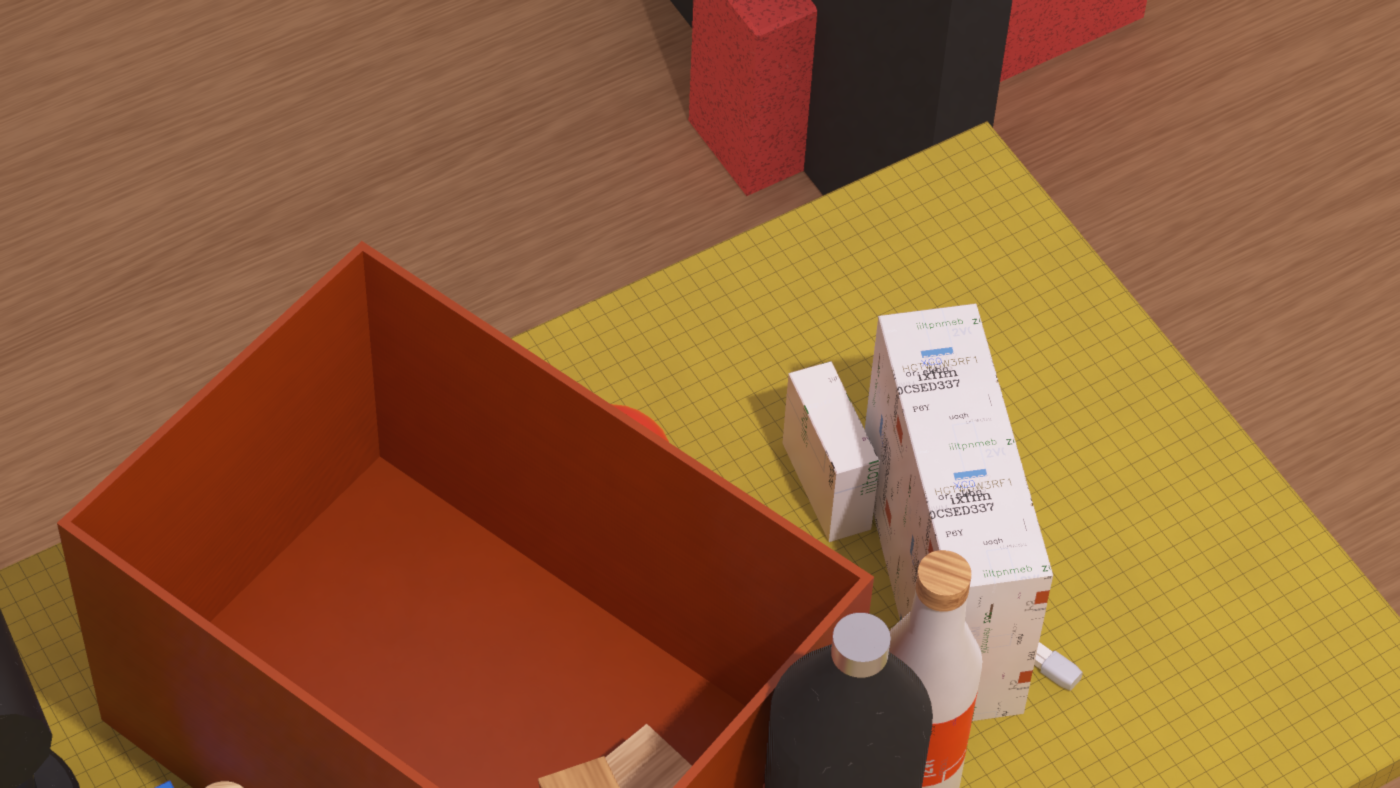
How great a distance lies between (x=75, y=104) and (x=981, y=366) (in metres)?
1.748

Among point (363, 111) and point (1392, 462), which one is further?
point (363, 111)

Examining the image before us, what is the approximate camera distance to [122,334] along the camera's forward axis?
3.394m

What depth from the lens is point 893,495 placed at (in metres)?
2.105

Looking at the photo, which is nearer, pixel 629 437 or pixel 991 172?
pixel 629 437

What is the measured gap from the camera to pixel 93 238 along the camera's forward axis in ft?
11.366

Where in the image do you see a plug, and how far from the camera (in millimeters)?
(1057, 668), 2108 millimeters

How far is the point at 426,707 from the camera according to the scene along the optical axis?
82.23 inches

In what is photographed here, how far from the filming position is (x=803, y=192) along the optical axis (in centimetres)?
352.7

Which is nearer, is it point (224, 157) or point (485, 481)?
point (485, 481)

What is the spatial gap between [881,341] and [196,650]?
1.540ft

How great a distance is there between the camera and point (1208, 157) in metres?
3.571

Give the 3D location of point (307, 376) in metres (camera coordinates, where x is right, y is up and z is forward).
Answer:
(-0.238, 0.011, 2.049)

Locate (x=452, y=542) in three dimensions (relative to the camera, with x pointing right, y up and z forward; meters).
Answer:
(-0.158, -0.095, 2.160)

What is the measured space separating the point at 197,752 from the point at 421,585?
0.667 ft

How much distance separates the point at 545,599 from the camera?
2.137 metres

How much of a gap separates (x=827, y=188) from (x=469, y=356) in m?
1.516

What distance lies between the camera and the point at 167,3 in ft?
11.989
